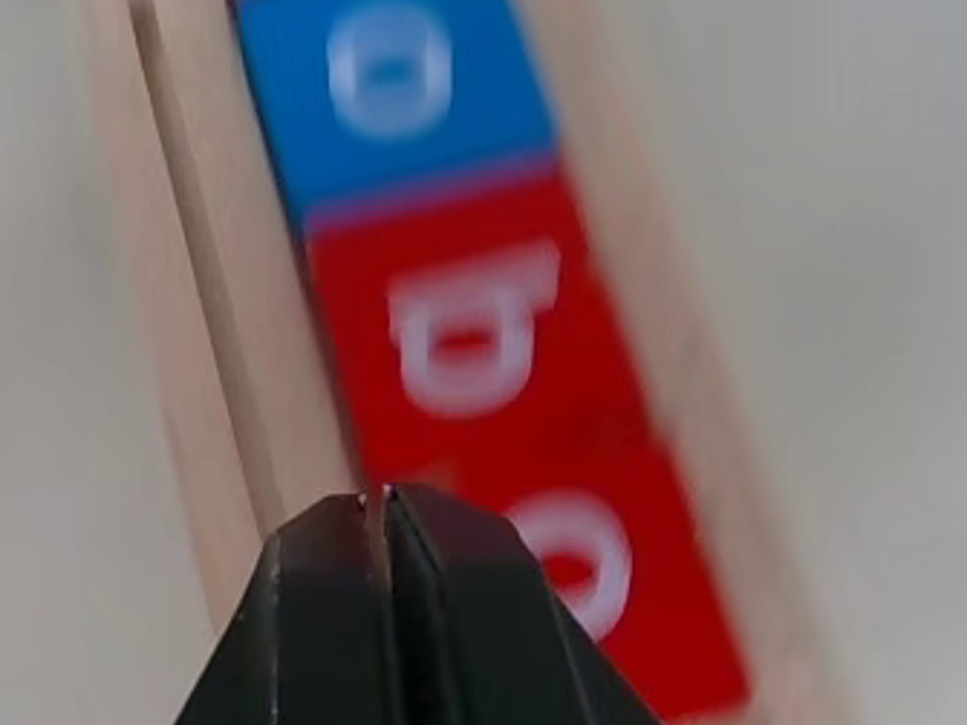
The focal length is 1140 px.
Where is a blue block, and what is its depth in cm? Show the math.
Pixel: (396, 82)
Opposite edges: (261, 112), (517, 33)
Size in the image = √((517 - 261)² + (112 - 33)²) = 268 px
Real size ≈ 2.9 cm
Distance from the camera = focal length × real size / size in the image = 1140 × 2.9 / 268 = 12.3 cm
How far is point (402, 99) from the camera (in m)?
0.121
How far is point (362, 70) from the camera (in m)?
0.123
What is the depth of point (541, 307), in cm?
11.7
